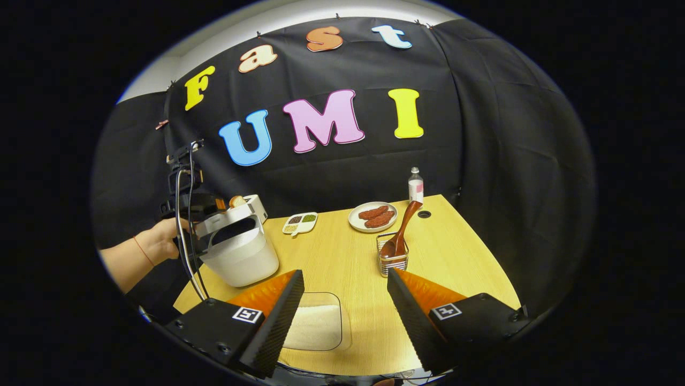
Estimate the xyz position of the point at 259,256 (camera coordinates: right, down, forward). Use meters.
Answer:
(-0.251, 0.199, 0.440)

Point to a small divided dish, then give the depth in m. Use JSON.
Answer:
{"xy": [299, 222], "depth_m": 0.777}

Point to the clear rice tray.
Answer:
(315,324)

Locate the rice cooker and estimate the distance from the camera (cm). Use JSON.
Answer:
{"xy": [241, 260], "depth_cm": 40.1}

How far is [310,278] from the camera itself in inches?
18.26

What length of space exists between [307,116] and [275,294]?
0.84m

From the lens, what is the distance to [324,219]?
789mm

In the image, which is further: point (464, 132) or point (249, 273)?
point (464, 132)

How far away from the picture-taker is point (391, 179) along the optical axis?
89.5cm

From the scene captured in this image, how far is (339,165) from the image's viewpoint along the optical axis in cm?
86.2

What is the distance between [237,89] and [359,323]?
48.40 inches

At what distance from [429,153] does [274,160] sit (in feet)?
2.74

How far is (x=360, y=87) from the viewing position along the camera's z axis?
2.234ft

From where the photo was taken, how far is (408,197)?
0.94 m

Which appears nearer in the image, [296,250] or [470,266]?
[470,266]

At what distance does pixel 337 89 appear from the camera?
2.241 feet

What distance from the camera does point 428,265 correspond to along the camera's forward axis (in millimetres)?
415

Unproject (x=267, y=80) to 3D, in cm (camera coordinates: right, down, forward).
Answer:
(-40.3, -69.4, 62.7)

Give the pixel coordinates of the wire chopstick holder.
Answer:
(393, 261)

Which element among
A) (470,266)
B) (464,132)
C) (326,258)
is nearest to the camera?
(470,266)

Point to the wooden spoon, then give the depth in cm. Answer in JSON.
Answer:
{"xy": [402, 225], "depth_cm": 43.3}

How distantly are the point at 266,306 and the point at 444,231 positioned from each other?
0.61 metres

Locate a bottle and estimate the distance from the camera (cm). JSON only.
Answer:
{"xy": [416, 190], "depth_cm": 65.4}
